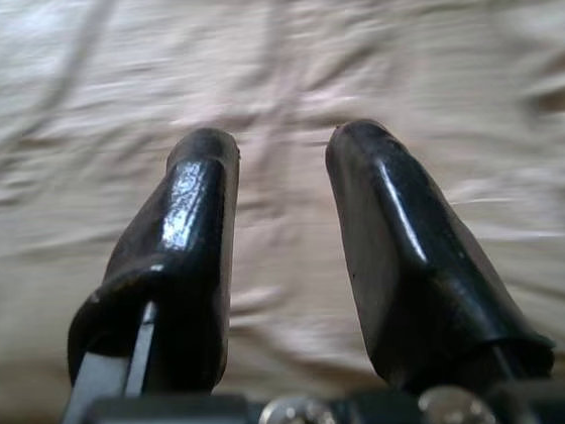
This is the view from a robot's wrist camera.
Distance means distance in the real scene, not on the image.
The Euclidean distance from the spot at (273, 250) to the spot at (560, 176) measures 25.5 cm.
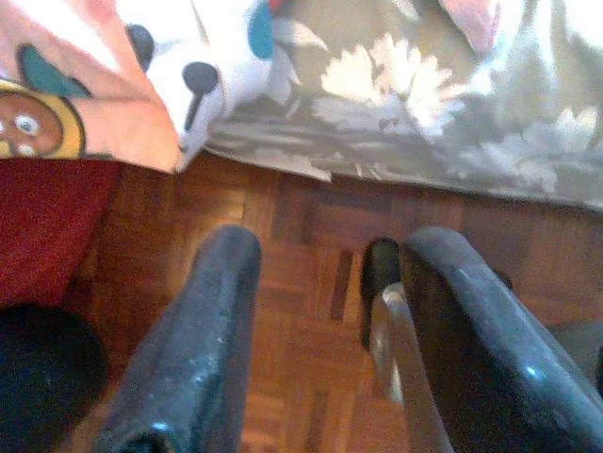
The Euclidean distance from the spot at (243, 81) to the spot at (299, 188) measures 43.8 cm.
